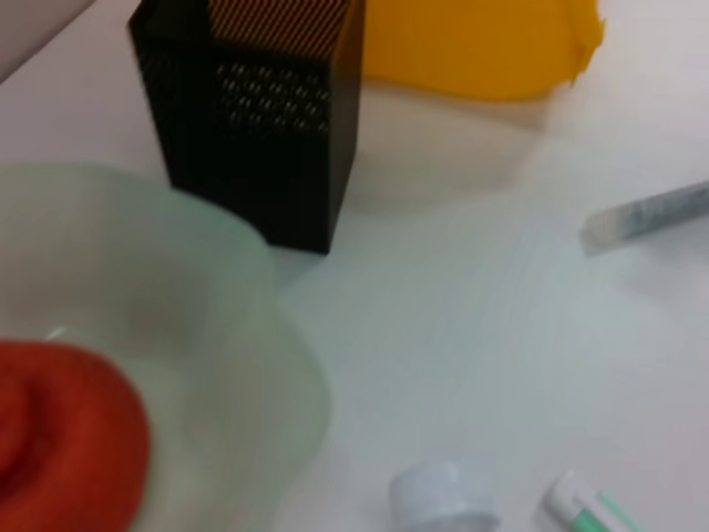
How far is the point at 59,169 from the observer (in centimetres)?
26.7

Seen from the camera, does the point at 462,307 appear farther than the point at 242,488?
Yes

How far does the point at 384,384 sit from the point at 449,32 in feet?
0.592

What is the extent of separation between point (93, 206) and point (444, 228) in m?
0.158

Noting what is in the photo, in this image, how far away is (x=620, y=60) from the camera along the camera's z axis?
402 millimetres

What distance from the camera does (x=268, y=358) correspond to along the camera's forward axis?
0.761 ft

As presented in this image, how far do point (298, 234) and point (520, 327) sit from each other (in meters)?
0.106

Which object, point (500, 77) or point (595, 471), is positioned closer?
point (595, 471)

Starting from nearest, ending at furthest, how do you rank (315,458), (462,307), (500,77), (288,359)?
(288,359)
(315,458)
(462,307)
(500,77)

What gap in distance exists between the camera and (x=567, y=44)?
325mm

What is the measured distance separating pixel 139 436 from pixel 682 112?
329 millimetres

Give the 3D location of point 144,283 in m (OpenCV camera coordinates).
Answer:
(-0.080, 0.006, 0.269)

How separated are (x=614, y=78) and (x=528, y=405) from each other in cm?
22.0

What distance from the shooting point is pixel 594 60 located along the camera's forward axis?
0.402m

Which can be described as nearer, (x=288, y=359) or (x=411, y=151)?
(x=288, y=359)

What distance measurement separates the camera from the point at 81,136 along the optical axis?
35.3 cm

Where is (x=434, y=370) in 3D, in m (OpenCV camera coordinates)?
(0.037, 0.043, 0.282)

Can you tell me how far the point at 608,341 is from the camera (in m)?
0.292

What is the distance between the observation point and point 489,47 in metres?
0.340

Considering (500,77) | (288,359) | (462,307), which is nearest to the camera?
(288,359)

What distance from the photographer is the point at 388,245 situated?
0.318 m

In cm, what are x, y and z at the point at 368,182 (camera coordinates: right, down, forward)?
(1.1, -4.4, 34.1)

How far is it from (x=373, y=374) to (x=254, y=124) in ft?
0.365
